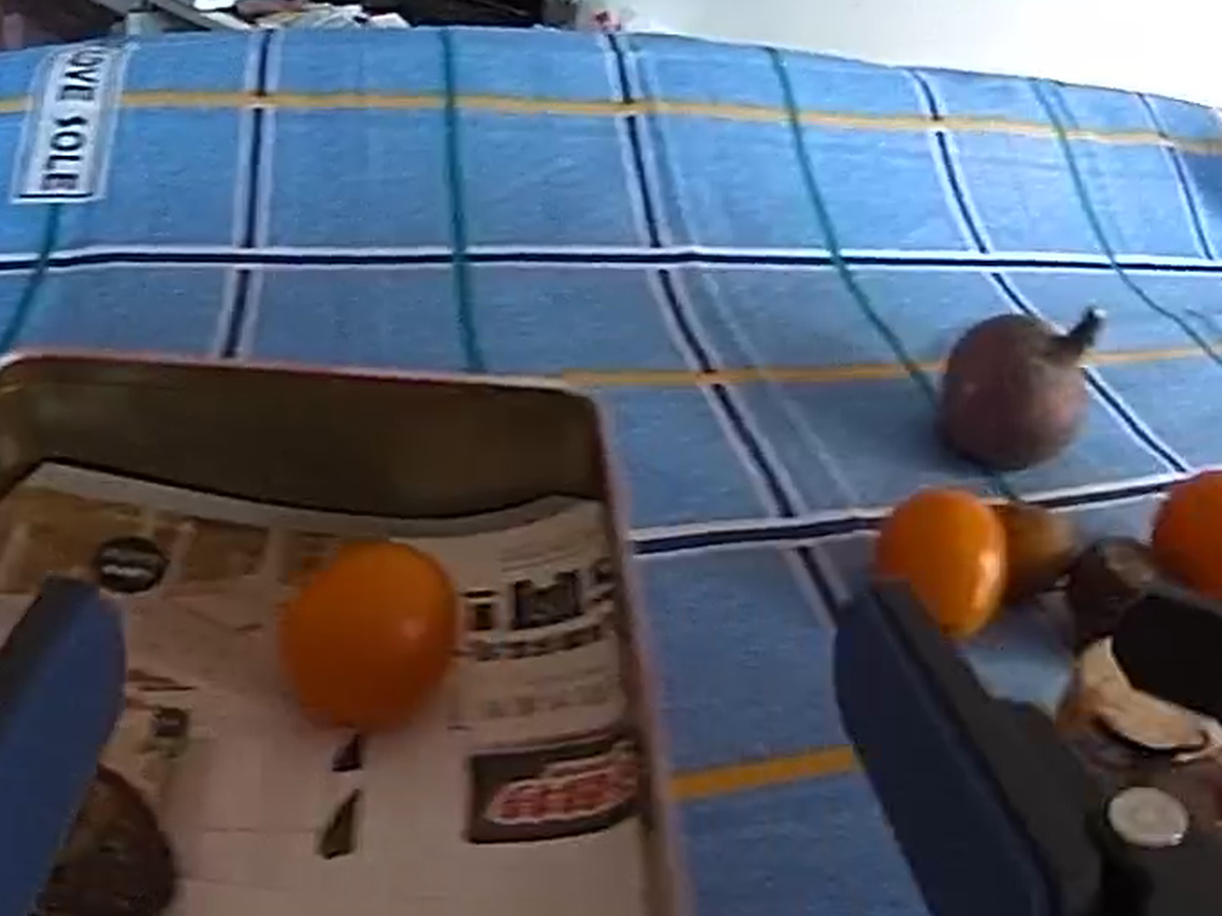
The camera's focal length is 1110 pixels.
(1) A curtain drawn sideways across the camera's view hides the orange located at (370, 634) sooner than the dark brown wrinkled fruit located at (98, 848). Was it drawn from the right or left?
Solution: right
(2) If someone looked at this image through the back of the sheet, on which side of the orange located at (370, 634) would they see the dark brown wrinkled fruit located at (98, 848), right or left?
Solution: right
